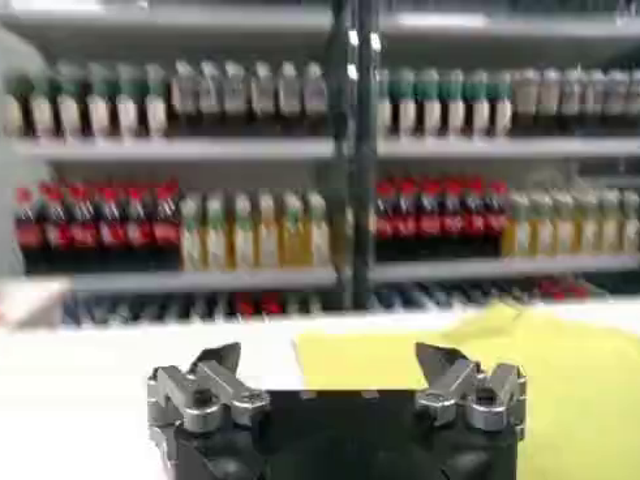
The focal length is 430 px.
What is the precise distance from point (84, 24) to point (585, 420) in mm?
1077

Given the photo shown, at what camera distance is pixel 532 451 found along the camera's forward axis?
35.6cm

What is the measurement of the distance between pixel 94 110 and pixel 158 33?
0.222 m

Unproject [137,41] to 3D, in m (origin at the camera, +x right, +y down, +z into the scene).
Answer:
(-0.417, -0.453, 0.966)

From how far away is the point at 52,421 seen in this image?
36.2 centimetres

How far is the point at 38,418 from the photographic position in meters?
0.366

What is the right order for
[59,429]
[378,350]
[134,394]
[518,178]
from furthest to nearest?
1. [518,178]
2. [378,350]
3. [134,394]
4. [59,429]

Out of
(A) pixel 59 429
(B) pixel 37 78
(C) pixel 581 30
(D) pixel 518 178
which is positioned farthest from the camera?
(D) pixel 518 178

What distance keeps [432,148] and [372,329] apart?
59.4cm

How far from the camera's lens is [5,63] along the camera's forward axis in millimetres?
1022

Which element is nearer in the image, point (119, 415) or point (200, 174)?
point (119, 415)

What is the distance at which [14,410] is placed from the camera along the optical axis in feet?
1.226

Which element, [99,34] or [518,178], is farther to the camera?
[518,178]

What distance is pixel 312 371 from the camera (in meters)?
0.458

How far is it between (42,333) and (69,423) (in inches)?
7.56

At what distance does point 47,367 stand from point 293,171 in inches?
32.46

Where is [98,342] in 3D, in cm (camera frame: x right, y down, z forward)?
(-26.0, 12.0, 49.2)

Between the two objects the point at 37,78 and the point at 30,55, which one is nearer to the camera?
the point at 37,78

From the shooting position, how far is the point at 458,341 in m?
0.536

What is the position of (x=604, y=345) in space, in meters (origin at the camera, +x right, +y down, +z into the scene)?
(0.351, 0.130, 0.539)

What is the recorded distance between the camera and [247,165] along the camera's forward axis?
3.734ft

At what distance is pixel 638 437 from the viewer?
1.242ft

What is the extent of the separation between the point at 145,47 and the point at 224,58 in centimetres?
18.8
